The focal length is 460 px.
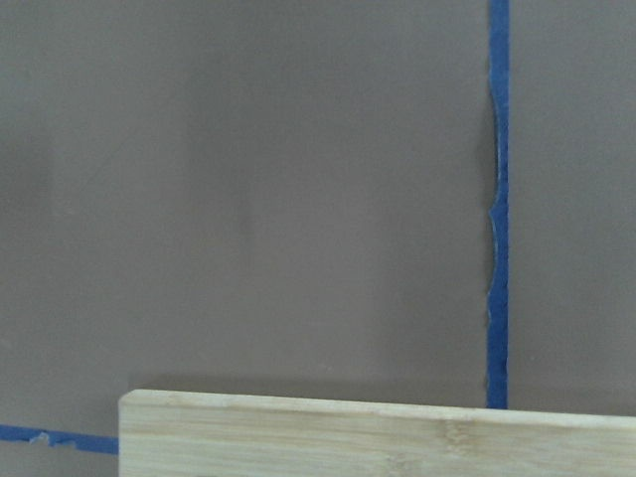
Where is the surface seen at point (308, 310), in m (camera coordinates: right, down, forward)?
(-0.006, 0.042, 0.259)

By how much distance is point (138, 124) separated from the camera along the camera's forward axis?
0.28 m

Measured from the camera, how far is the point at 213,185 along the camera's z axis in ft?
0.89

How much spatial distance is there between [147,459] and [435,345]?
0.17 m

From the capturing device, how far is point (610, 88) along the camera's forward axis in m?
0.23

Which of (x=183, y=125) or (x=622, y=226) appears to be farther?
(x=183, y=125)

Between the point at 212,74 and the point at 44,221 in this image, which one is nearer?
the point at 212,74

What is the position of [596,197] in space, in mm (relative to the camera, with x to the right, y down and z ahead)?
(138, -20, 228)

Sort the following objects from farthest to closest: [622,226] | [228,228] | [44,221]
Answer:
[44,221], [228,228], [622,226]

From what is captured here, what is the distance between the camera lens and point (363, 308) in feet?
0.83

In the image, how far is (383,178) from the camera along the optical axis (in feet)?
0.82

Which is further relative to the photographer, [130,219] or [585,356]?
[130,219]

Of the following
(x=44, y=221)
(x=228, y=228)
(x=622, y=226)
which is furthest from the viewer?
(x=44, y=221)

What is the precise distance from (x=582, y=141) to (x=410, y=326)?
0.420 ft

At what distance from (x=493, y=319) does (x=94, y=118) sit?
0.26 metres

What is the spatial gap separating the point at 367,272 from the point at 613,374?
131 millimetres

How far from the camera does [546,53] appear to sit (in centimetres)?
23.4

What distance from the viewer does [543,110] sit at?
0.23m

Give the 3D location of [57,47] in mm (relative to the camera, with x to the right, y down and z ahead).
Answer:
(-168, -121, 293)

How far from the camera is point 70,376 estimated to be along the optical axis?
289 mm

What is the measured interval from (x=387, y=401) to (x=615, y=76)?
0.667ft

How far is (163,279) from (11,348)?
11.8 centimetres

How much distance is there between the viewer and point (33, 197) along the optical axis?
295 millimetres
